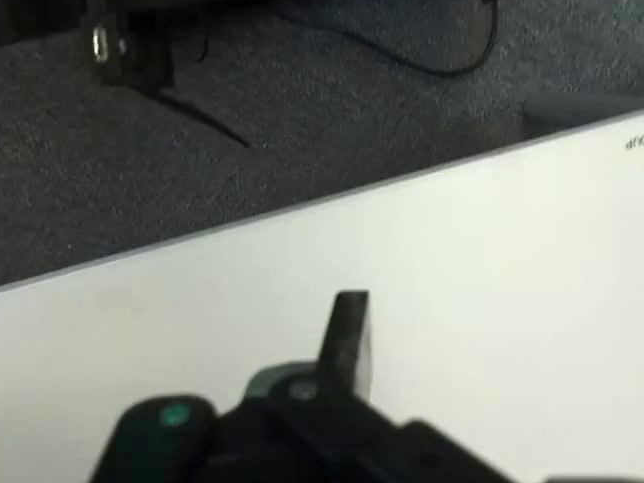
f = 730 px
Measured from the camera, the point at [31, 98] is 1272 millimeters away.
A straight line from the point at [530, 92] to the point at [307, 168] would be 412 millimeters long.
From the lens, the point at [639, 231] is about 512 millimeters away.
The estimated depth of the point at [292, 355] from the camera is 539 millimeters.
By my estimate, the point at [530, 92] is 1246 millimeters from the camera.
